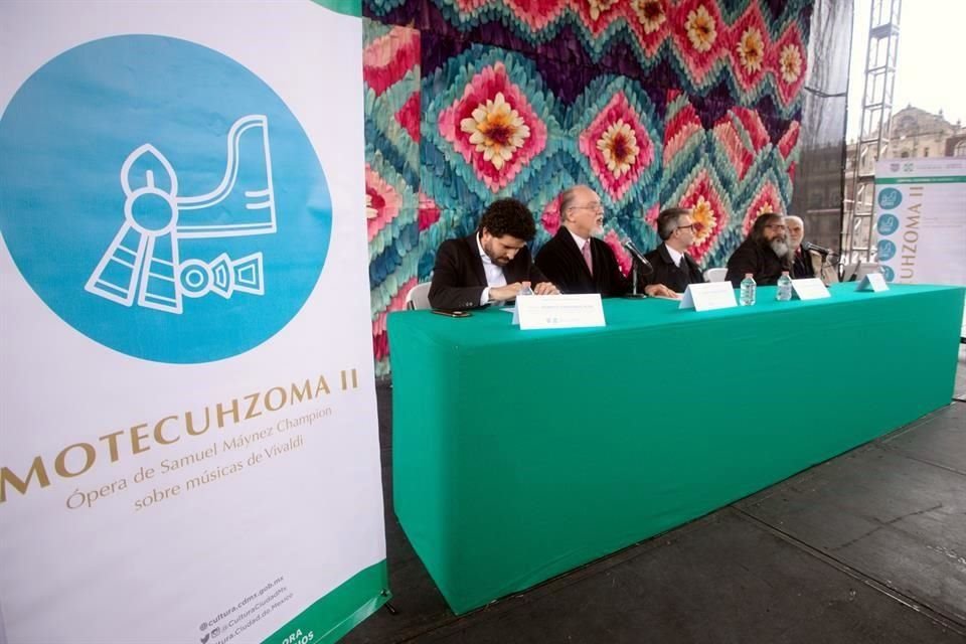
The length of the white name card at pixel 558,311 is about 0.24 m.
